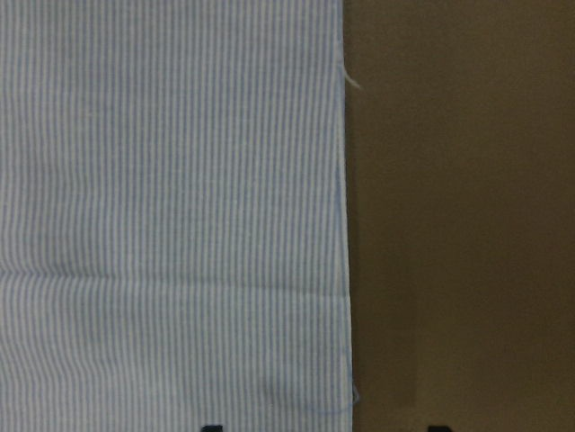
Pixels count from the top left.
Measure the spot at (91,363) to the spot at (322,211), straight line. [m] -> The distance is about 0.104 metres.
distance from camera to the spot at (351,50) in m? -> Roughly 0.149 metres.
Compute the depth of the spot at (553,203) in camera coordinates. [m] -> Roughly 0.154 metres from the viewpoint.
Please verify whether the lens is less than 0.3 metres from the spot at (91,363). Yes or no? -> yes
